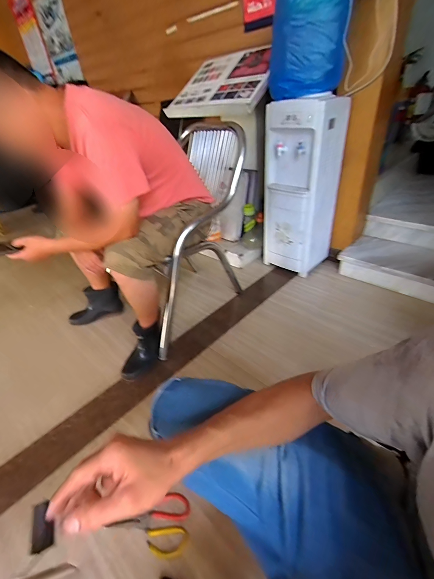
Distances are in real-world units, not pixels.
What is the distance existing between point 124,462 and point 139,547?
0.567m

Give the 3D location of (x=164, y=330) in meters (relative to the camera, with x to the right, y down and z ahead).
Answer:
(-0.212, 0.169, 1.150)

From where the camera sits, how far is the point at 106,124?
723mm

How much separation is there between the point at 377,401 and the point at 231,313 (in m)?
1.105

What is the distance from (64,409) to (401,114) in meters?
2.917

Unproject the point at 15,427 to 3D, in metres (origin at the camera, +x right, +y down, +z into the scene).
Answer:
(-0.696, 0.478, 0.976)

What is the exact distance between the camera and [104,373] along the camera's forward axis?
3.675 ft

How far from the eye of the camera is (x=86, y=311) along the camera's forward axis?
1.352m

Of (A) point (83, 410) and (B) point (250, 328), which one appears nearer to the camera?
(A) point (83, 410)

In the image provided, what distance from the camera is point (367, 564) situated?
0.336 m

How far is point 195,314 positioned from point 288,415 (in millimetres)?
1017

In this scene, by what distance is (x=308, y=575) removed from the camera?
360 mm

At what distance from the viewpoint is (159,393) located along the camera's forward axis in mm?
475

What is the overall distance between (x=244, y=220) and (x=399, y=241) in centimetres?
84.7

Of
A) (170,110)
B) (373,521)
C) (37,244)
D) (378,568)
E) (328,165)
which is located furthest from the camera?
(170,110)

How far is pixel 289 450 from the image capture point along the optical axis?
0.421m

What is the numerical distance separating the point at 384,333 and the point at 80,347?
51.27 inches

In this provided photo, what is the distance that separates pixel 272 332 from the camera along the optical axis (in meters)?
1.241

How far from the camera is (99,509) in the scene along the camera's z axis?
0.915 feet

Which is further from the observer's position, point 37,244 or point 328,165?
point 328,165

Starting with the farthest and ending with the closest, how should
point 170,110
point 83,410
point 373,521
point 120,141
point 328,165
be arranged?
1. point 170,110
2. point 328,165
3. point 83,410
4. point 120,141
5. point 373,521

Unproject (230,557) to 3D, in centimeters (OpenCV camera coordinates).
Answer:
(3.1, 60.9, 64.2)

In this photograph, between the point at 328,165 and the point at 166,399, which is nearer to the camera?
the point at 166,399
